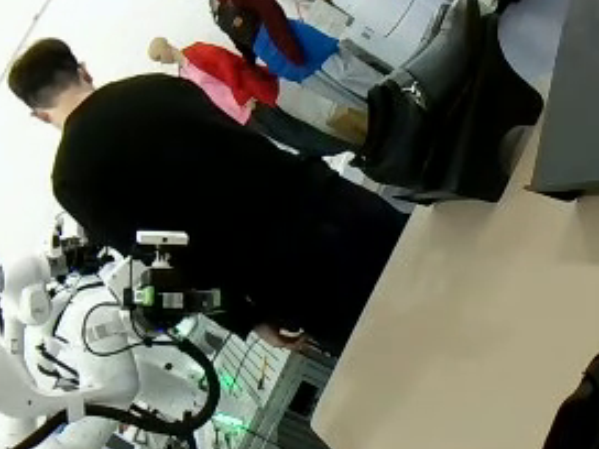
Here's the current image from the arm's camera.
Query: Give me the depth of the surface at (x=538, y=291). I need it in centimeters. No need to be exact.
Result: 78
Query: Give me the depth of the surface at (x=514, y=318). I need it in centimeters. No need to be exact.
Result: 80
Query: Give me the depth of the surface at (x=578, y=265). I need it in centimeters. No need to be exact.
Result: 74
